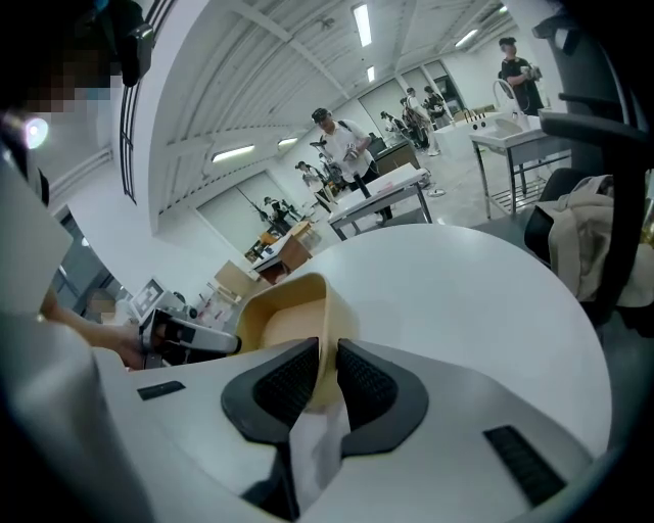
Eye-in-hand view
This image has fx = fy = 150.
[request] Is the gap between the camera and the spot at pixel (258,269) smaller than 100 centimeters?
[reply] no
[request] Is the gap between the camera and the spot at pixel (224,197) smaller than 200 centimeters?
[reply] no
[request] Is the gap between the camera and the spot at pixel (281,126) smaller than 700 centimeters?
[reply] yes
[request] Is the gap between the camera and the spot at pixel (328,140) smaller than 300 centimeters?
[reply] yes
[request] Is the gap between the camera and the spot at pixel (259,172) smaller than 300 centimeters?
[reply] no
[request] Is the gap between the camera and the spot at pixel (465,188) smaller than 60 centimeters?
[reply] no
